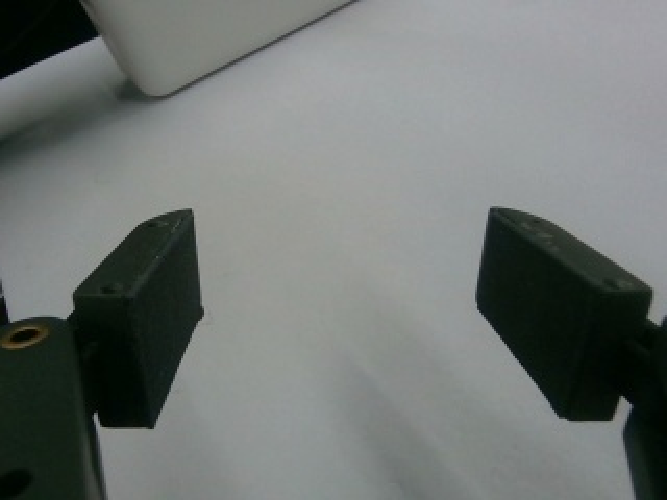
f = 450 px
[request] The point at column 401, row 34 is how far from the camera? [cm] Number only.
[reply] 36.6
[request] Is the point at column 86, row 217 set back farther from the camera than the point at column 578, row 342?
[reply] yes
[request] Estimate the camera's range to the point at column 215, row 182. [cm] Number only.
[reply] 27.5
